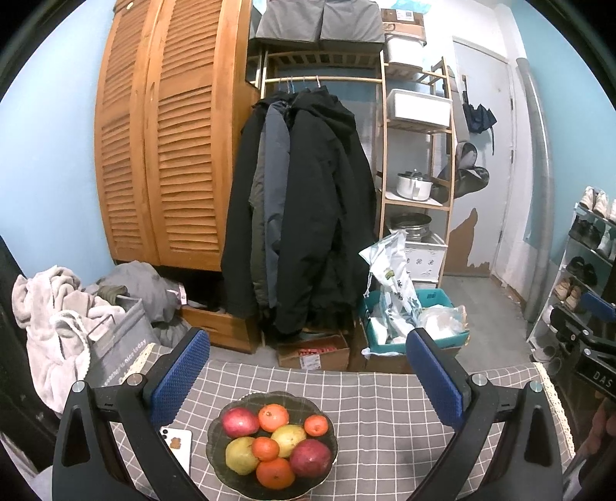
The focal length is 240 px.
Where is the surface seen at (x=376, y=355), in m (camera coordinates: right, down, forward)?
(0.208, 0.283, 0.643)

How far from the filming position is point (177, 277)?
1011 mm

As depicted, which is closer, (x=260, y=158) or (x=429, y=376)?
(x=429, y=376)

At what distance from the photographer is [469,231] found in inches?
61.29

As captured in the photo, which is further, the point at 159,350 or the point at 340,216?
the point at 340,216

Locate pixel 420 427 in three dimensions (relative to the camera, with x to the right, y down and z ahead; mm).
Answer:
(245, 358, 366)

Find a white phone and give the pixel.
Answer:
[179,445]

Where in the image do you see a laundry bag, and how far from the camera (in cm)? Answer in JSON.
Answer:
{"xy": [116, 347], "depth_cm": 42.9}

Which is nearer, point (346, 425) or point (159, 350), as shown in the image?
point (346, 425)

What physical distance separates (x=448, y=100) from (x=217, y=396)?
114.1cm

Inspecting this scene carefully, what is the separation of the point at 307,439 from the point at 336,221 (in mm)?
564

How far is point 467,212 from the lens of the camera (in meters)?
1.500

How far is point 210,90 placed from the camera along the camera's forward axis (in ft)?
1.862

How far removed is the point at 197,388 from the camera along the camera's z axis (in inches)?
18.17

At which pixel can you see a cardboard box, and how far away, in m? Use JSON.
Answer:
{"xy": [313, 351], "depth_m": 0.882}

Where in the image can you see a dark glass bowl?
[216, 432]

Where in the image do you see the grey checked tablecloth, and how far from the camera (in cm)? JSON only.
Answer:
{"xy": [377, 409], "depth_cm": 41.0}

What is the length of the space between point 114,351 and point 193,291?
643mm

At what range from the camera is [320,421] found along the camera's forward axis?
0.355 metres

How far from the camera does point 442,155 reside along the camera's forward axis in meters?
0.948

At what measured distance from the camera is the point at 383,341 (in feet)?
2.256

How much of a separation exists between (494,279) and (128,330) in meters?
2.411
